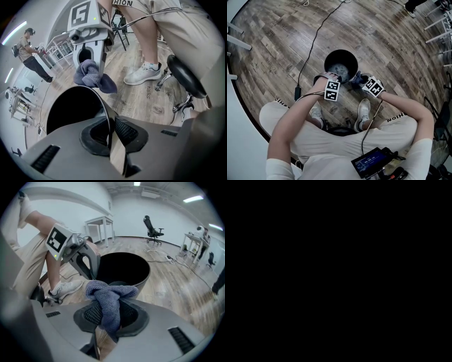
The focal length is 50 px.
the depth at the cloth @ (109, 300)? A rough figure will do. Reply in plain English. The camera is separated from the cloth @ (109, 300) by 3 in.
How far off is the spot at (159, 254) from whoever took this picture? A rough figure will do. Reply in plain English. The camera depth at the spot at (159, 254) is 32 in.
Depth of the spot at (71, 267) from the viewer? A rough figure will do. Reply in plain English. The camera sees the spot at (71, 267) at a depth of 27 in.
